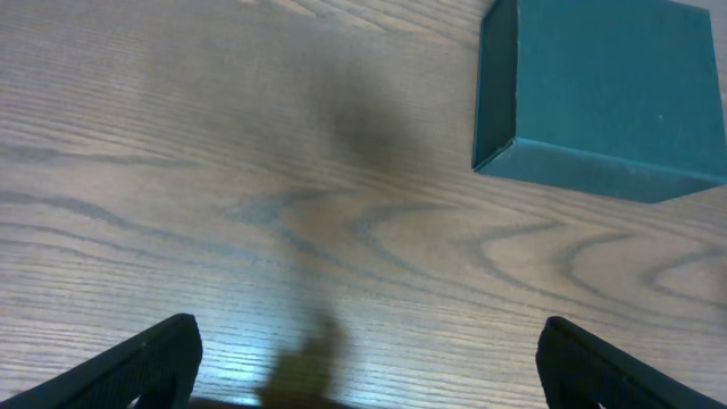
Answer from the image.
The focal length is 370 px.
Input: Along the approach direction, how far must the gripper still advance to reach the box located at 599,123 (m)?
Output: 0.237 m
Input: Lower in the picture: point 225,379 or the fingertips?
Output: point 225,379
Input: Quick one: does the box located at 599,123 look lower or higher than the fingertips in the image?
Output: higher
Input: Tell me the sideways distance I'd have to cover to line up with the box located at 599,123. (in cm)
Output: 19.7 cm to the right
